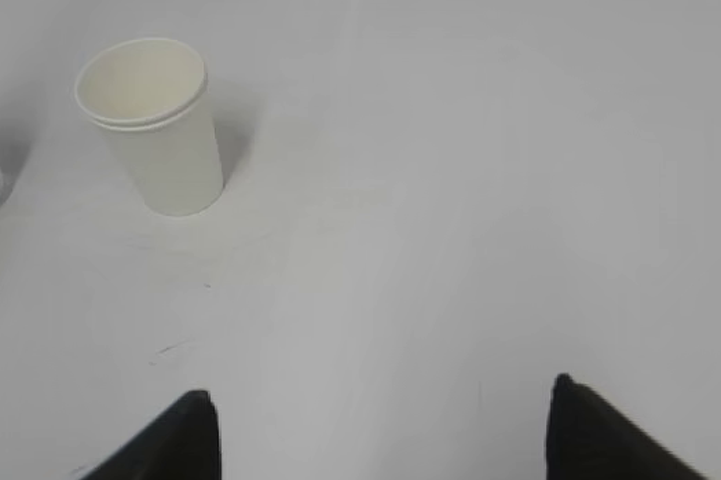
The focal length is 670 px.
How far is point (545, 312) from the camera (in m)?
0.396
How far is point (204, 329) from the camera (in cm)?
39.4
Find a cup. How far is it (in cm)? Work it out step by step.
Pixel: (157, 123)
Edges: (116, 156), (206, 94)
Span in the image = sqrt((206 - 116)**2 + (156 - 94)**2) = 109 px
True span ~ 6.3 cm
Distance from the camera = focal length * true span / span in the image = 670 * 6.3 / 109 = 38.7 cm
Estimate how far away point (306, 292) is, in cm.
40.8
